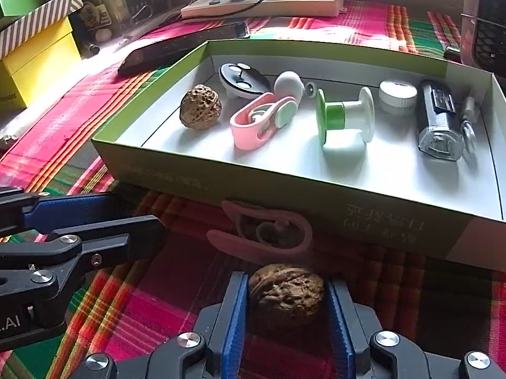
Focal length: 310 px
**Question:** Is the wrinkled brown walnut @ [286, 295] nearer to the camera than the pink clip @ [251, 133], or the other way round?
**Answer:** wrinkled brown walnut

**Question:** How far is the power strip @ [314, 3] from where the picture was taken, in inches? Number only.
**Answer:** 14.0

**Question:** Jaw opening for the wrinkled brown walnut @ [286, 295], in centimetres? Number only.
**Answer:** 2.7

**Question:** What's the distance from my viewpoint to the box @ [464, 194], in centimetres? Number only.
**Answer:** 15.0

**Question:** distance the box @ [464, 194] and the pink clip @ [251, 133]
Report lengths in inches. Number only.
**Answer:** 5.1

